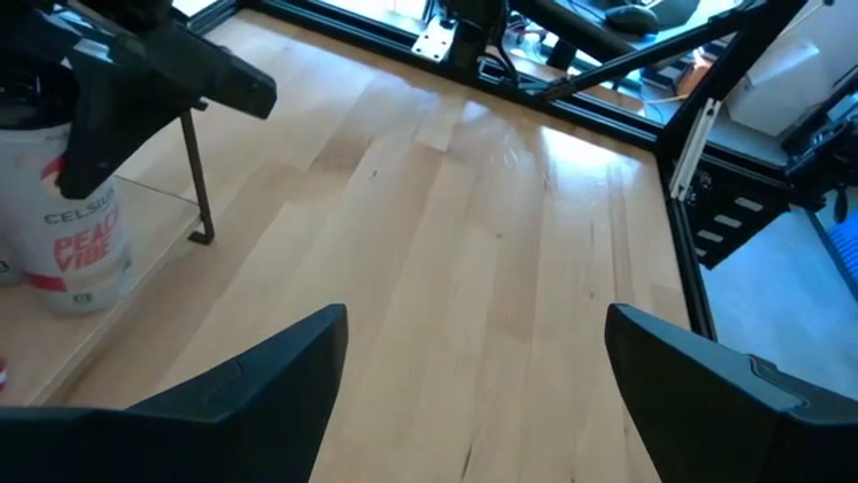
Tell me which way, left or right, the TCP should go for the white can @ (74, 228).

To grasp the white can @ (74, 228), the jaws have to slide left.

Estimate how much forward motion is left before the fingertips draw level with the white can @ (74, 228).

The gripper's remaining advance to be level with the white can @ (74, 228) is 5.4 inches.

